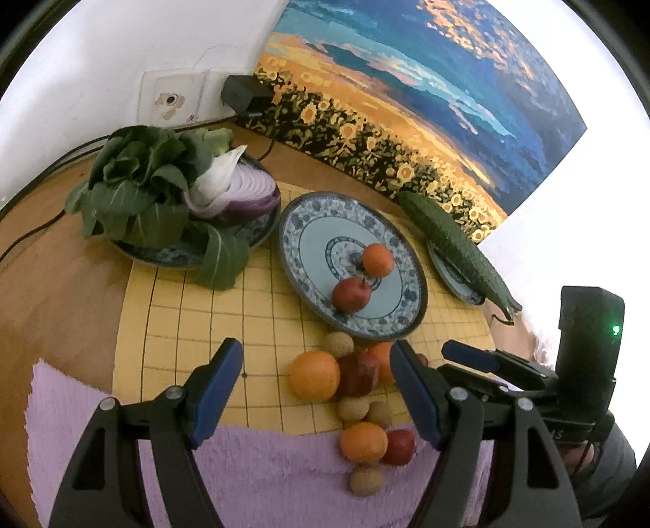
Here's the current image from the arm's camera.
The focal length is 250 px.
If the camera panned left, would the cucumber's distance from the centre of the view grow?
=> yes
Suppose one were moved onto the camera's line of sight to the other, both keeping their distances. Which of the small red fruit seen at (352, 295) or the cucumber would be blocked?
=> the cucumber
In the horizontal range covered by the cucumber and the charger, is the cucumber at the left or right end?
=> right
Taking x as the pixel column, increasing rightward, which object would argmax over x return: the tangerine seen at (378, 260) or the halved red onion?
=> the tangerine
Tearing strips off a print of this image starting at its bottom, which of the sunflower painting or the small red fruit seen at (352, 295) is torn away first?
=> the small red fruit
Does nudging the sunflower painting on its left side, as the camera sees it, move it farther or closer, relative to the halved red onion?
=> farther
